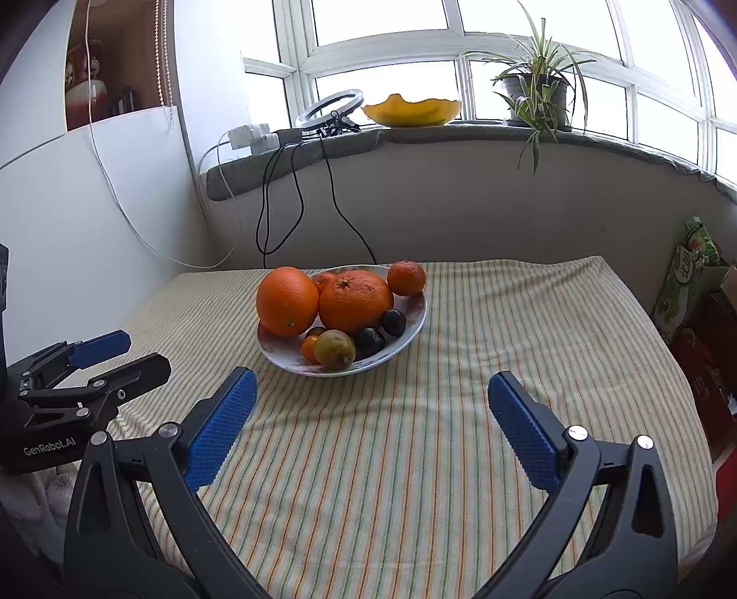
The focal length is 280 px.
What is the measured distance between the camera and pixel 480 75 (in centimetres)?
88.8

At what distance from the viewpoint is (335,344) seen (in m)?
0.218

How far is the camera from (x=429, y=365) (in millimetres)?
244

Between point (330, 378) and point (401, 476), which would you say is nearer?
point (401, 476)

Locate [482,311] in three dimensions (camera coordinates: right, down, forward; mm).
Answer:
(124, 23, 297)

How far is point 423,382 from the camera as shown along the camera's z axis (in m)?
0.231

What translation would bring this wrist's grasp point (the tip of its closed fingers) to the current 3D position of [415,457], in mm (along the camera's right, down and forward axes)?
(30, 80, 42)

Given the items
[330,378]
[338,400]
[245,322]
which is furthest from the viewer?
[245,322]

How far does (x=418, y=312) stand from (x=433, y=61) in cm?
119.6

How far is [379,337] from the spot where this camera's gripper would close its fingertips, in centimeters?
11.8

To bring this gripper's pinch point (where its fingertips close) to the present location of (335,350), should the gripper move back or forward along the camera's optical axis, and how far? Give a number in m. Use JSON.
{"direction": "forward", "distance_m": 0.087}

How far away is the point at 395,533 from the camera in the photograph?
0.127 meters

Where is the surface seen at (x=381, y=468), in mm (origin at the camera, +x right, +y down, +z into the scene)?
(8, 123, 168)

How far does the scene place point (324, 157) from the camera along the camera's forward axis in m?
0.476

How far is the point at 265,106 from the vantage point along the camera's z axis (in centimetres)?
88.9

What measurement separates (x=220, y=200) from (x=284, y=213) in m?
0.183

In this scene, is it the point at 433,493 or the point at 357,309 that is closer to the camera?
the point at 433,493

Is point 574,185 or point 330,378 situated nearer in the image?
point 330,378

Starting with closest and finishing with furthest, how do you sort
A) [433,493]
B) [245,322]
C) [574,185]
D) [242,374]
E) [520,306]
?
[242,374] < [433,493] < [520,306] < [245,322] < [574,185]

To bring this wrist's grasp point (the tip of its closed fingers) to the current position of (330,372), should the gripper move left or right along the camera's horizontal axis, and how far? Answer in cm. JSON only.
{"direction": "left", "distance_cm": 3.3}

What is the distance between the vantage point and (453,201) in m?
0.480

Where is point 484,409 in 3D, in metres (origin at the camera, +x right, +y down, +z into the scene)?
(0.089, 0.092, 0.194)

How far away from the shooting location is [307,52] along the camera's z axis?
0.916 m

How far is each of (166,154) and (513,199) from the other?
2.425ft

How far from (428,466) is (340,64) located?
1368 mm

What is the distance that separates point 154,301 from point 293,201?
1.157 ft

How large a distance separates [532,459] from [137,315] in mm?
601
